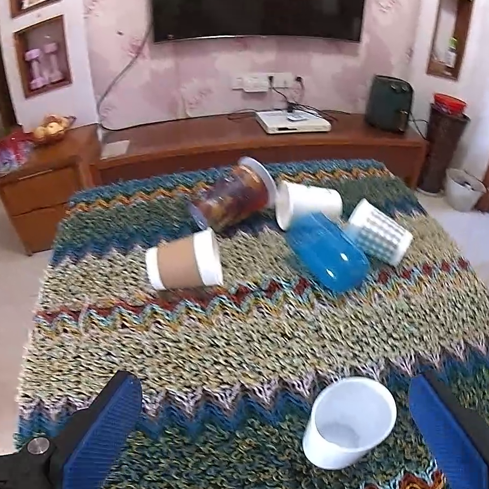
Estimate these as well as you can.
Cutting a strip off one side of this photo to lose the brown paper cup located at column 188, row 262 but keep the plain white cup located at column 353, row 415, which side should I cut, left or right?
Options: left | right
left
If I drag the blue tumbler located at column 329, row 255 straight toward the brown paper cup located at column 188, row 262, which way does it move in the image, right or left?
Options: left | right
left
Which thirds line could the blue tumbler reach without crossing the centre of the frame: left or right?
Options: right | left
right
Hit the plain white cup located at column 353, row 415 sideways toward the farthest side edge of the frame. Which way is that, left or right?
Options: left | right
left
